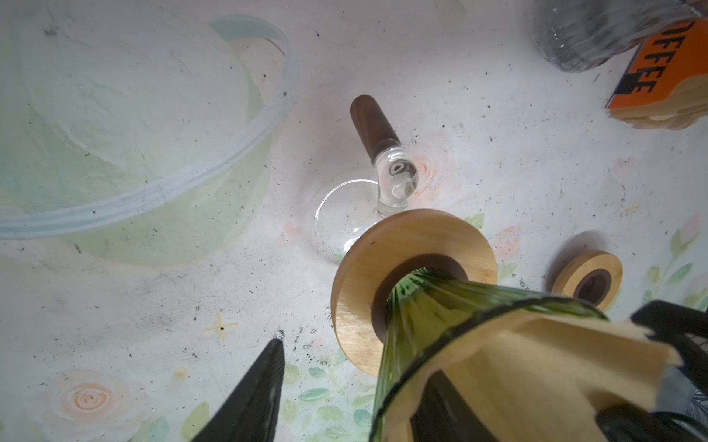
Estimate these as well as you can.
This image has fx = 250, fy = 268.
### Forward distance along the approach axis, fingertips to the wooden collar located at column 360, row 275? [m] No need to be exact. Reply in plain English.
Something like 0.04 m.

### How far does the wooden collar located at column 360, row 275 sit to either side of the jaws? [m] No need to be exact. Reply in plain English.
Maybe 0.01 m to the right.

